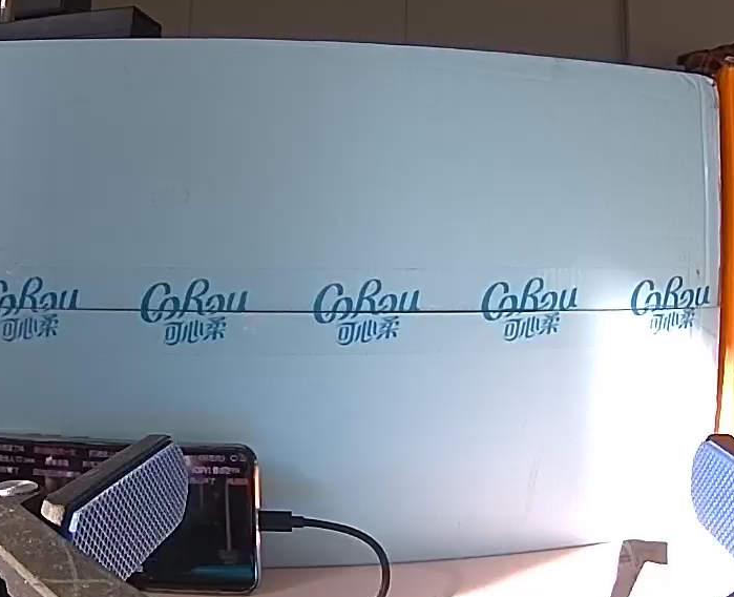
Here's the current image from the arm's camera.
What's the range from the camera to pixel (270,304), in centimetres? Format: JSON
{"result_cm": 37.8}

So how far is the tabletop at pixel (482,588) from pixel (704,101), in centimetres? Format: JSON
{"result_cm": 29.3}

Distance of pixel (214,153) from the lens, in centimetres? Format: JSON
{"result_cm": 37.3}

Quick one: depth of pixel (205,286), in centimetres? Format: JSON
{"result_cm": 37.4}

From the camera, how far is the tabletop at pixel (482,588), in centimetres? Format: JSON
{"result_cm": 36.4}

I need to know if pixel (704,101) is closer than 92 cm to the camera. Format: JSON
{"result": true}

